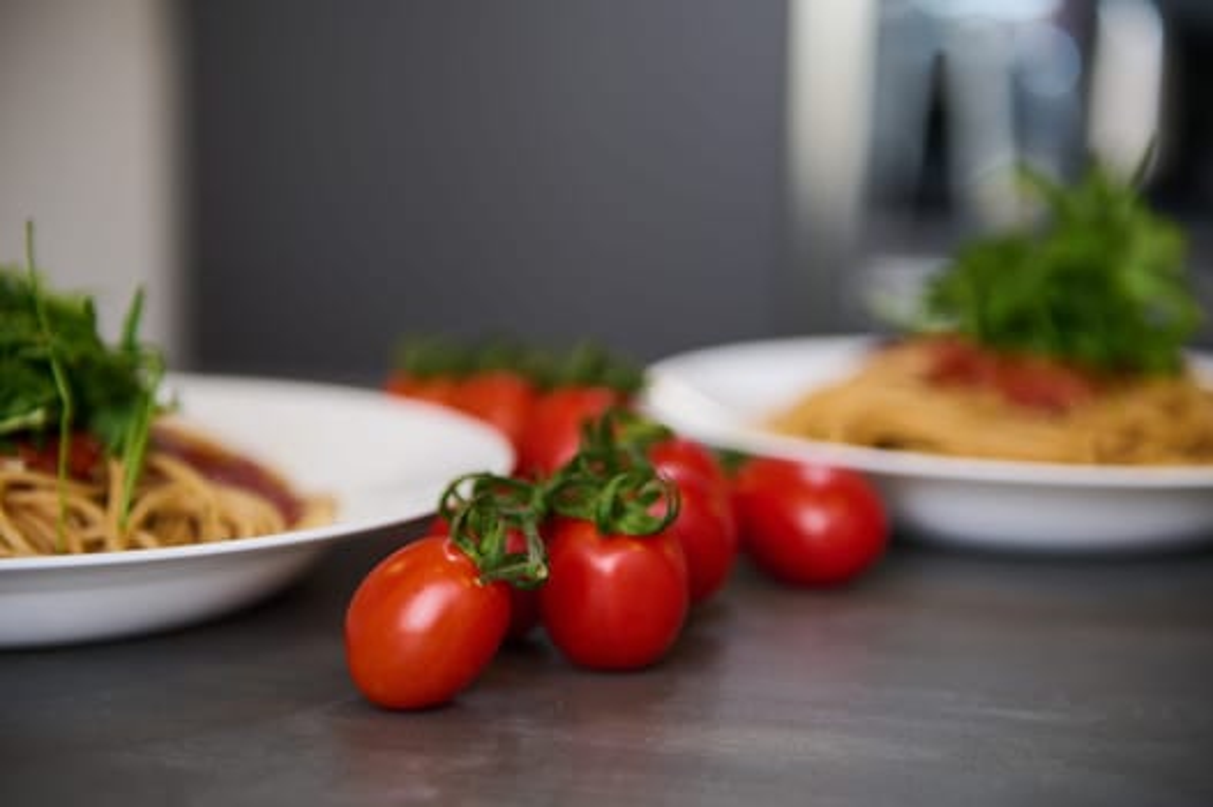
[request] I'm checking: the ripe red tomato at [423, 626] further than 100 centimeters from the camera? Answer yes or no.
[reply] no
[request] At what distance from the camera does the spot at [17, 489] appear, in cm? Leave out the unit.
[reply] 58.7
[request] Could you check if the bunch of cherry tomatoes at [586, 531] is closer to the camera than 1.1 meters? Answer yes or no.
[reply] yes
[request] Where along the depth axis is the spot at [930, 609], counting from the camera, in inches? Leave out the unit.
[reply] 24.5
